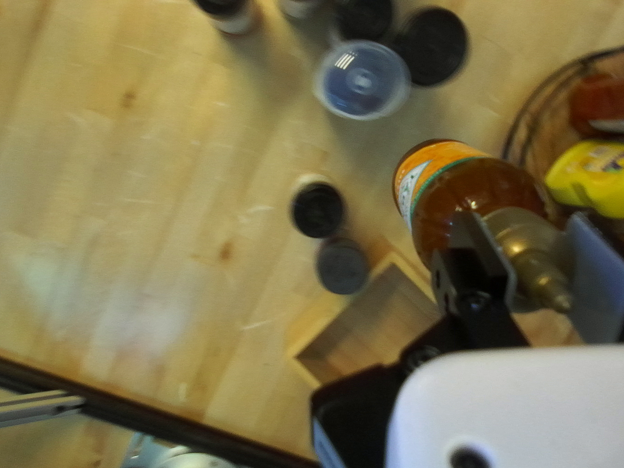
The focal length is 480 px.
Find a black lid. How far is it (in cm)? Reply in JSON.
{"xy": [429, 46], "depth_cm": 34.0}
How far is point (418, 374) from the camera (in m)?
0.091
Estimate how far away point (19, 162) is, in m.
0.454
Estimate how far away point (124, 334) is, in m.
0.501
